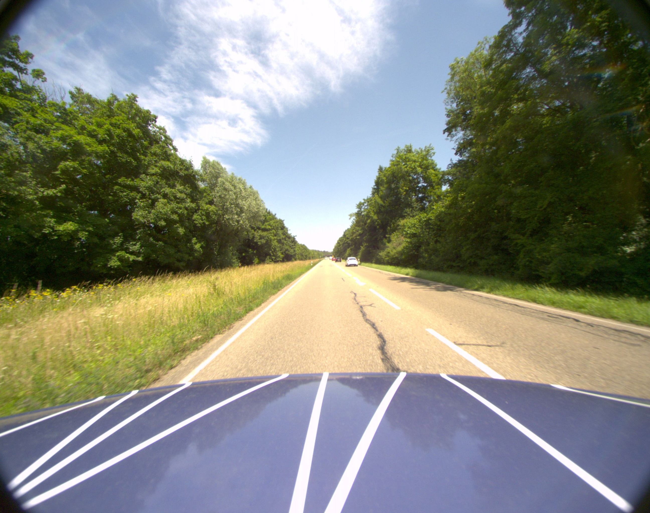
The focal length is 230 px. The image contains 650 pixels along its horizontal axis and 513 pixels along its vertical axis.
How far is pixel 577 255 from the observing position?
29.7 ft

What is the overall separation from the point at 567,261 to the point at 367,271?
1590 cm

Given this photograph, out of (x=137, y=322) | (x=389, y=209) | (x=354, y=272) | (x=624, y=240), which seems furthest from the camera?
(x=389, y=209)

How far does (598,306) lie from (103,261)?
78.2 feet

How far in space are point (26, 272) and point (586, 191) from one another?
31343mm

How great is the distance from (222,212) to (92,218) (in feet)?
47.4

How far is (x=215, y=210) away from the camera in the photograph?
28.1 m

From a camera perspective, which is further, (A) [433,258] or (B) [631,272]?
(A) [433,258]

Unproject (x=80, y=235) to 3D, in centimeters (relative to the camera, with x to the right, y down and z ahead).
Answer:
(-1465, -138, 1363)

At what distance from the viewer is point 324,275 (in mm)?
20198

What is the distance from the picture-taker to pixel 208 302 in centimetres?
798

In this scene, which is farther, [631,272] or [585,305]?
[631,272]

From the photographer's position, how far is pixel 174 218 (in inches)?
678

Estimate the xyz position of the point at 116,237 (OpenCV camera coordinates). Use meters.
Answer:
(-15.10, -1.52, 16.42)

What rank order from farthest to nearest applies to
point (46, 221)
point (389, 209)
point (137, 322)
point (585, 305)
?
point (389, 209)
point (46, 221)
point (585, 305)
point (137, 322)

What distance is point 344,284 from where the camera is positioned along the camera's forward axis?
44.4 feet

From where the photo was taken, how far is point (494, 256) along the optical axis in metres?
14.4

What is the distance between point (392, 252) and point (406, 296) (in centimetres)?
2083

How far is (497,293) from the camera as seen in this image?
8.38 metres

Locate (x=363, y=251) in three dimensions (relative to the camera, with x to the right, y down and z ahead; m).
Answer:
(10.62, -2.02, 64.69)

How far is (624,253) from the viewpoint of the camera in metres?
8.71

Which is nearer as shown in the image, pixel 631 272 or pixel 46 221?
pixel 631 272

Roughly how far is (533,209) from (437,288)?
5244 mm
